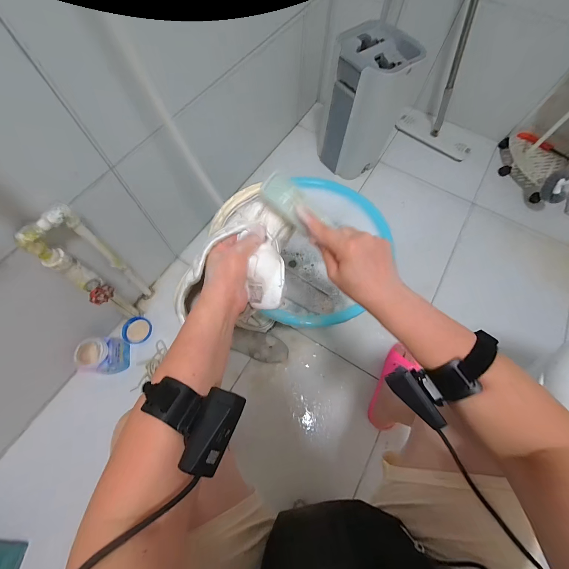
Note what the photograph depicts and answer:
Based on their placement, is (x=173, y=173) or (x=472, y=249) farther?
(x=472, y=249)

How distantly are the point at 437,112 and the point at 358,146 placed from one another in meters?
0.431

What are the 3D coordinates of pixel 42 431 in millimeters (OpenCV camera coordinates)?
(-627, 382, 681)

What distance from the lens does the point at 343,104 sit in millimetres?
792

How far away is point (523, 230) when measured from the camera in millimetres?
894

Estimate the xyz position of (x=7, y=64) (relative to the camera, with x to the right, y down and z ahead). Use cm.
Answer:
(-43.9, -34.9, 41.7)

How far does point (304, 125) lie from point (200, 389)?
1.144 metres

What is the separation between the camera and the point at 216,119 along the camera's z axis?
29.66 inches

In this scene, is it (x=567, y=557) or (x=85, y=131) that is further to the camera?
(x=85, y=131)

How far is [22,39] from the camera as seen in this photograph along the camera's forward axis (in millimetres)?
343

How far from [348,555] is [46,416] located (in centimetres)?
78.5

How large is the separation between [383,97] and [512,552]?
3.199 feet

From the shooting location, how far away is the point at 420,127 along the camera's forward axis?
1086 millimetres

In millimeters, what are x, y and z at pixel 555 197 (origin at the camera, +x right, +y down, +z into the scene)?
(914, -292, 885)

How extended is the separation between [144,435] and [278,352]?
54.7 centimetres

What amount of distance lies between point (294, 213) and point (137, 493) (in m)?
0.317

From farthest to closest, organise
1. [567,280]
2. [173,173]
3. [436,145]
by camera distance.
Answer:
[436,145] > [567,280] > [173,173]

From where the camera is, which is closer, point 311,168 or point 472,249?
point 472,249

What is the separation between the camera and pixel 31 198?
475mm

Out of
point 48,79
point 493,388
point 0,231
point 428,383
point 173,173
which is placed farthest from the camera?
point 173,173

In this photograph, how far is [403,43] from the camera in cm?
74.1

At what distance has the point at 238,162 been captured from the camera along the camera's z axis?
0.868m

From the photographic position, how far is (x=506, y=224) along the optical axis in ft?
2.959
